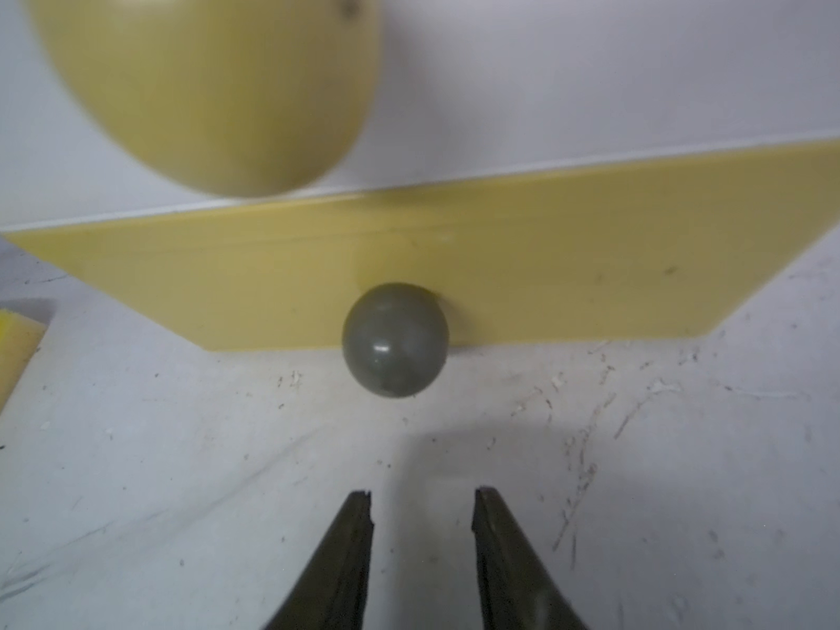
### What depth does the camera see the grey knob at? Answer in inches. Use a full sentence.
Relative to the camera, the grey knob sits at a depth of 3.3 in.

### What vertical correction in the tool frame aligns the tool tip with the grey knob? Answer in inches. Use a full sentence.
In the eye-in-hand camera, the up/down gap between the gripper's aim and the grey knob is 1.7 in up.

